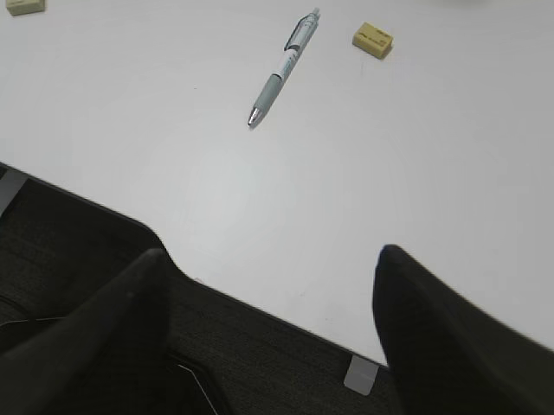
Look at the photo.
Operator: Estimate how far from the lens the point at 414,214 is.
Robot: The point at 414,214 sits about 33.8 centimetres away.
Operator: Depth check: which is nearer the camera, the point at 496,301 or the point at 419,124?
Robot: The point at 496,301, by the look of it.
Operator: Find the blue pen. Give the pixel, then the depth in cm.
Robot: 281,71, 38.3 centimetres
